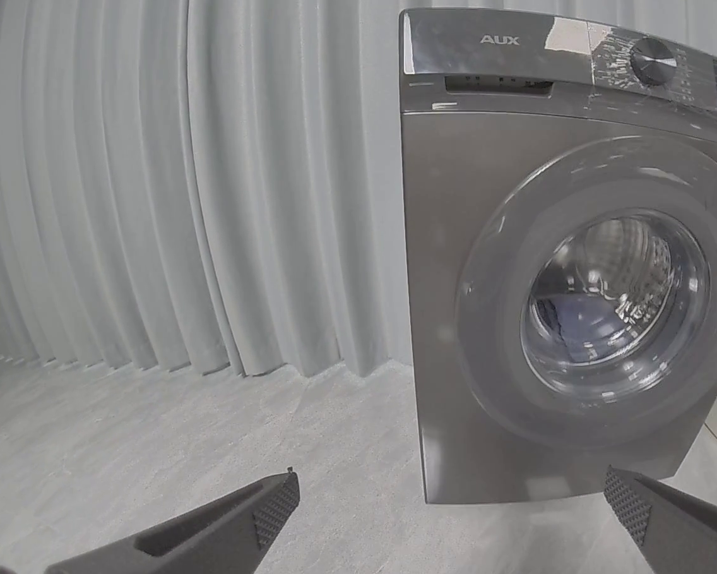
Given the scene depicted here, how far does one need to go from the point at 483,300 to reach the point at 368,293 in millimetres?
675

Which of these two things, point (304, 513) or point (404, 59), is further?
point (304, 513)

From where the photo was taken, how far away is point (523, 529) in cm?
49.4

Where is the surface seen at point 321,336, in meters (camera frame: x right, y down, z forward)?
(-0.126, 0.163, 1.115)

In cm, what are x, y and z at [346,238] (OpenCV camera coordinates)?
(-3.5, -13.7, 94.5)

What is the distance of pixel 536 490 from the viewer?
20.60 inches

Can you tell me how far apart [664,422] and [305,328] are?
999mm

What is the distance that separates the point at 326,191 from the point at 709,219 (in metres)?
0.85

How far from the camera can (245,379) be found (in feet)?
3.86

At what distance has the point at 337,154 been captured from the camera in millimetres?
864

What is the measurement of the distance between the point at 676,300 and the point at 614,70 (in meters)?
0.37

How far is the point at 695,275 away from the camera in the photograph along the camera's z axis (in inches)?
12.32

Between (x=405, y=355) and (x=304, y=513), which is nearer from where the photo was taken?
(x=304, y=513)

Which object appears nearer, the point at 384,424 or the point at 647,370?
the point at 647,370

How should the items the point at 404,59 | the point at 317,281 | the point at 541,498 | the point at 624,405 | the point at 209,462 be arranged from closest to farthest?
the point at 404,59 < the point at 624,405 < the point at 541,498 < the point at 209,462 < the point at 317,281

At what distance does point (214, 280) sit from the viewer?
104.0 cm

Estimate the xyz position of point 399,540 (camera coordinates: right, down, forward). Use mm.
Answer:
(56, 501, 542)

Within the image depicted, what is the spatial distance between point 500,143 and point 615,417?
49.1 cm

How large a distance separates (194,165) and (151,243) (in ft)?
1.17

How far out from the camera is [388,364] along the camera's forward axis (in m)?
1.12

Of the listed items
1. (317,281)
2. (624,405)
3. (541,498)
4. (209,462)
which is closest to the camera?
(624,405)

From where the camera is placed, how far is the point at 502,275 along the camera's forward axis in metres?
0.36

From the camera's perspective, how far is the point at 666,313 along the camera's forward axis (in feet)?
1.29
